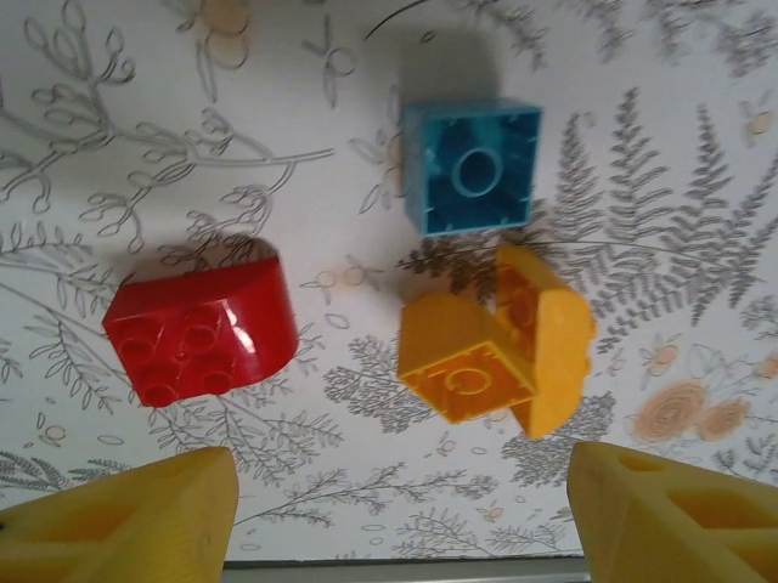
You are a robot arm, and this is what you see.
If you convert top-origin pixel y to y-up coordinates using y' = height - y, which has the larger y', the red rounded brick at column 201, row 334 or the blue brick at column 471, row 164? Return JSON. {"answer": "the blue brick"}
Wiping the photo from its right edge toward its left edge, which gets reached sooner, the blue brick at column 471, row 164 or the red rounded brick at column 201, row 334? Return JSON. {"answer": "the blue brick"}
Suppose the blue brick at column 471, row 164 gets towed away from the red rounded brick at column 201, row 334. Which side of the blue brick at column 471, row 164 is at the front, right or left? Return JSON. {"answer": "right"}
